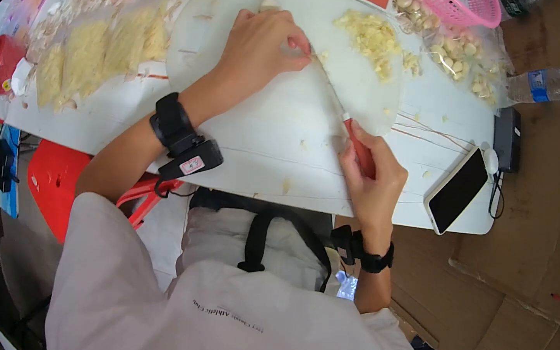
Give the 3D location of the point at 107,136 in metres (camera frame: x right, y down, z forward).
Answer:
(-0.230, -0.048, 0.252)

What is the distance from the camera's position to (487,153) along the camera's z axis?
1.059 ft

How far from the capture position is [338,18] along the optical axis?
10.55 inches

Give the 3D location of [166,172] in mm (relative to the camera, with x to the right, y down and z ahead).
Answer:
(-123, -2, 237)

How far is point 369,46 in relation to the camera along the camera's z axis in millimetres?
271

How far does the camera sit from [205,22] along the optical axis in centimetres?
24.9

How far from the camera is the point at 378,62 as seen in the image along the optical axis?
0.910ft

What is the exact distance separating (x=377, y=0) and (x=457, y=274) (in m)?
0.636

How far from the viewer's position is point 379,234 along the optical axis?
0.281 m

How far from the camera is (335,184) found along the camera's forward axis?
29.7 centimetres

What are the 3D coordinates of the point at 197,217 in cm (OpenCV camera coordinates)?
(-15.4, 8.0, 42.1)

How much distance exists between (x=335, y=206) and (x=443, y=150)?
0.679 ft

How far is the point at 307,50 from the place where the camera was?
0.828 feet

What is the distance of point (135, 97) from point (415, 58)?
1.348 ft

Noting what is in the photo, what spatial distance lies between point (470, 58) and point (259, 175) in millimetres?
420

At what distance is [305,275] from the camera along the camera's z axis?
36.5 centimetres

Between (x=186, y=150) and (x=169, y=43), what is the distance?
0.152 meters
